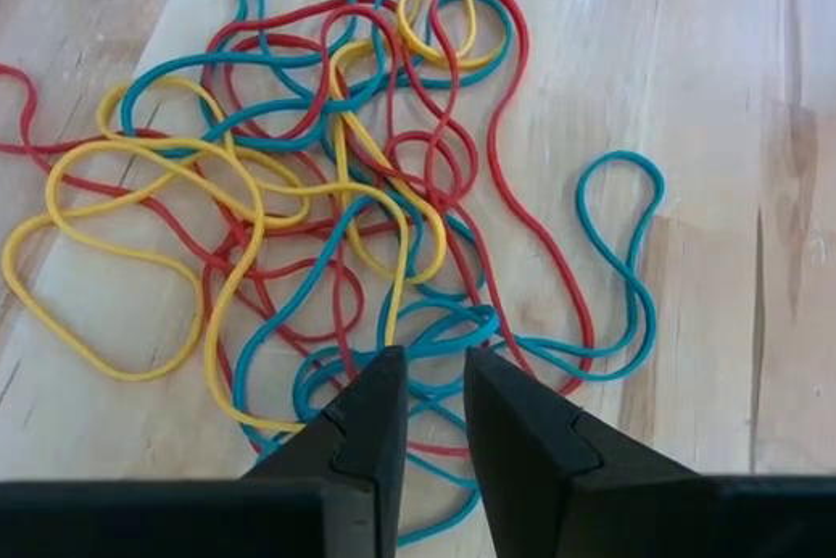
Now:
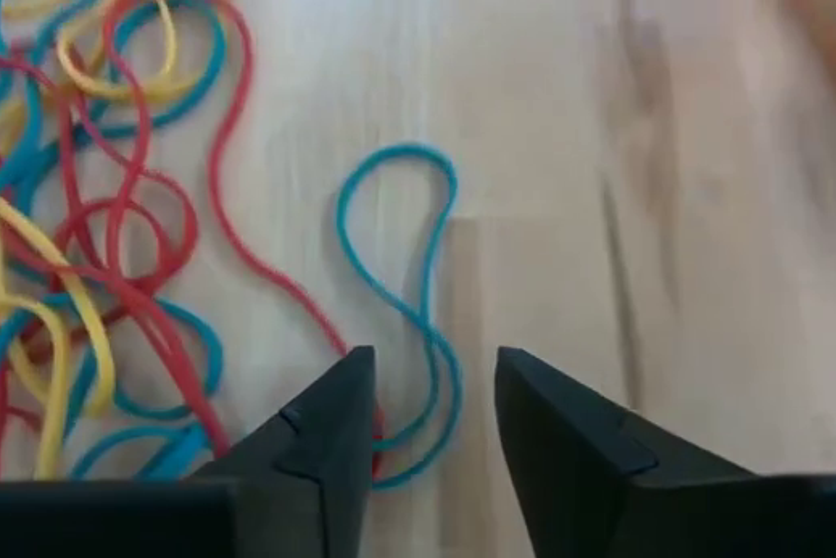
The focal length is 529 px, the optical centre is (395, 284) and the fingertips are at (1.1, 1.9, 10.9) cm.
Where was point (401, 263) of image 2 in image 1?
[616, 235]
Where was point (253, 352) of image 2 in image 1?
[508, 273]
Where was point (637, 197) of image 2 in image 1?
[779, 232]
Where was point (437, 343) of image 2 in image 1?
[637, 292]
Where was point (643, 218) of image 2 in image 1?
[781, 248]
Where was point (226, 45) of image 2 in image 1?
[510, 41]
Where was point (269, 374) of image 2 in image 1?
[519, 292]
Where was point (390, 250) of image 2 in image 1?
[609, 224]
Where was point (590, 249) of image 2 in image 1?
[743, 259]
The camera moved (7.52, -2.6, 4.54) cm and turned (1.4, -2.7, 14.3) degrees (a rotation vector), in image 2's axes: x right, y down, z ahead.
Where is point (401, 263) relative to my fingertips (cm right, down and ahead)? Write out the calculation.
In image 1: (616, 235)
Lens distortion: small
With the camera's turn undone = (616, 235) rotated by (-1.4, 2.7, -14.3) degrees = (627, 190)
Shift in x = 627 − 401 = 226 px
Pixels from centre = 627 − 395 = 232 px
Depth = (focal length × move right − pixels from centre × move ahead) / shift = (529 × 7.52 − 232 × 4.54) / 226 = (3978.08 − 1053.28) / 226 = 2924.8 / 226 = 12.9 cm
Right of the camera = (x − centre x) × depth / focal length = (401 − 395) × 12.9 / 529 = 0.1 cm
Down from the camera = (y − centre y) × depth / focal length = (263 − 284) × 12.9 / 529 = -0.5 cm
From the fingertips = (right, down, depth) − fingertips = (0.1, -0.5, 12.9) − (1.1, 1.9, 10.9) = (-1.0, -2.4, 2.0) cm
If I closed now, would that point be between the fingertips? no
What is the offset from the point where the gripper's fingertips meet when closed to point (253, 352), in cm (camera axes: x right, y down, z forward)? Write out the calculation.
In image 1: (508, 273)
Lens distortion: small
With the camera's turn undone = (508, 273) rotated by (-1.4, 2.7, -14.3) degrees = (529, 255)
Shift in x = 529 − 253 = 276 px
Pixels from centre = 529 − 395 = 134 px
Depth = (focal length × move right − pixels from centre × move ahead) / shift = (529 × 7.52 − 134 × 4.54) / 276 = (3978.08 − 608.36) / 276 = 3369.72 / 276 = 12.2 cm
Right of the camera = (x − centre x) × depth / focal length = (253 − 395) × 12.2 / 529 = -3.3 cm
Down from the camera = (y − centre y) × depth / focal length = (352 − 284) × 12.2 / 529 = 1.6 cm
From the fingertips = (right, down, depth) − fingertips = (-3.3, 1.6, 12.2) − (1.1, 1.9, 10.9) = (-4.4, -0.3, 1.3) cm
If I closed now, would that point be between the fingertips? maybe
